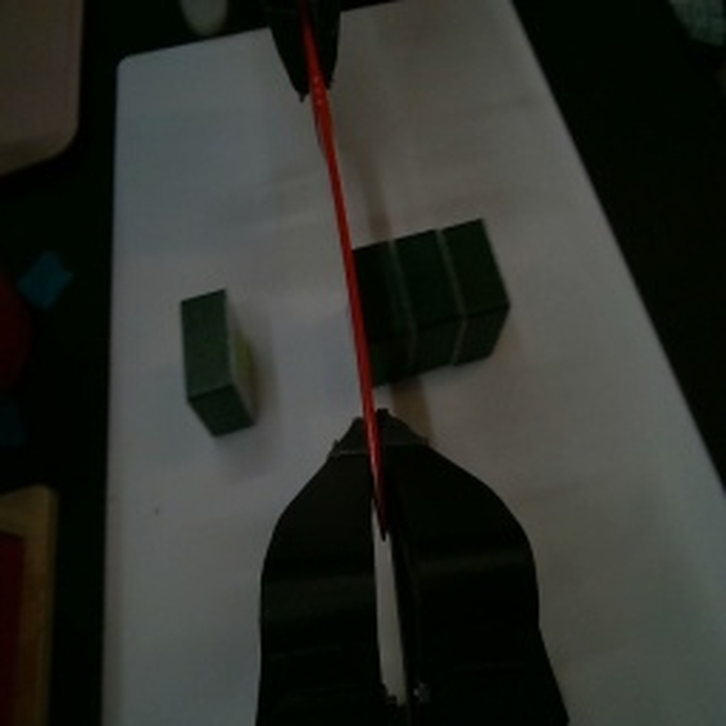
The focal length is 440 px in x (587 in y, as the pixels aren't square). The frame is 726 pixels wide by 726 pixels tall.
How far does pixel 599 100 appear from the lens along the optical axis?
24.1 cm

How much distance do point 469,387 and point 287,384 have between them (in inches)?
3.16

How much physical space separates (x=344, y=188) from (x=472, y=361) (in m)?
0.095

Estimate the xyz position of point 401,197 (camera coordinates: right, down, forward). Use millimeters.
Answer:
(19, -67, 224)

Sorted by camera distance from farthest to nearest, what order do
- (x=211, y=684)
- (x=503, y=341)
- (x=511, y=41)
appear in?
(x=511, y=41)
(x=503, y=341)
(x=211, y=684)

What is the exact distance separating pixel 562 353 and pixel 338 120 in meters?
0.149

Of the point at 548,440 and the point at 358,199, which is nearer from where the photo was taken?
the point at 548,440

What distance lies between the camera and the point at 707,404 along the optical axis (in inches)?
7.35

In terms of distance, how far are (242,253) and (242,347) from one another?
0.156 feet

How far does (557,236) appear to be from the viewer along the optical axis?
0.214 m

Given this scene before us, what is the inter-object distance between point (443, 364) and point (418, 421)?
22mm

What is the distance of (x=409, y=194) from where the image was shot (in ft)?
0.737

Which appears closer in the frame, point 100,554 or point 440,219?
point 100,554

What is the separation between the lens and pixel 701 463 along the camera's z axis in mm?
179

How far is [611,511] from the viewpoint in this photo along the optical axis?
17.4 cm

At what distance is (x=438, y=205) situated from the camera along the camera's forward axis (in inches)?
8.72

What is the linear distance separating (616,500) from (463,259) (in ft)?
0.314

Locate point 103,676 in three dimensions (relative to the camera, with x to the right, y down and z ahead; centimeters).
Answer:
(-9.7, 8.6, 16.2)

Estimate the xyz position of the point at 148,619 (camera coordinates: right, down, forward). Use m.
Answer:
(-0.083, 0.072, 0.167)

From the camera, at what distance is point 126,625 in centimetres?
16.7

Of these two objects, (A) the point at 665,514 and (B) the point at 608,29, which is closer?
(A) the point at 665,514

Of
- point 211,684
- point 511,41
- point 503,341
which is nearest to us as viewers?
point 211,684

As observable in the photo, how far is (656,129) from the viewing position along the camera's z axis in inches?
9.21
